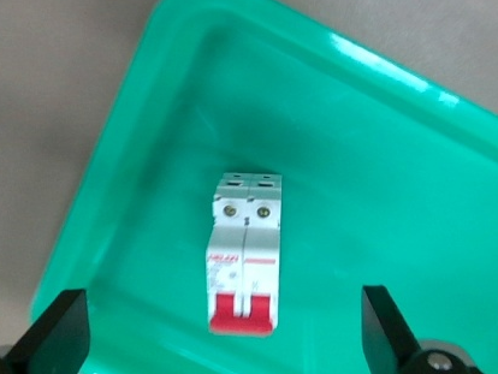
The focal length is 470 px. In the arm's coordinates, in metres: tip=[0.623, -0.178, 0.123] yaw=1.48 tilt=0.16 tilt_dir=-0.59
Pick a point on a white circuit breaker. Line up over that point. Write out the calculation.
White circuit breaker: pixel (243, 249)
Spot straight below the gripper: (244, 201)
Error right in the picture ≈ 0.000 m
Error up in the picture ≈ -0.016 m
Picture right, in the arm's axes = (cos(yaw), sin(yaw)) = (cos(1.48), sin(1.48)) = (0.091, 0.996)
Picture up, in the arm's axes = (-sin(yaw), cos(yaw)) = (-0.996, 0.091)
Move = error right × picture right + error up × picture up = 0.000 × (0.091, 0.996) + (-0.016) × (-0.996, 0.091) = (0.016, -0.001) m
Target = tip + move = (0.623, -0.178) + (0.016, -0.001) = (0.639, -0.179) m
Distance to move = √(0.016² + (-0.001)²) = 0.016 m
Lined up to begin with (within 0.02 m)? 0.016 < 0.02, so yes
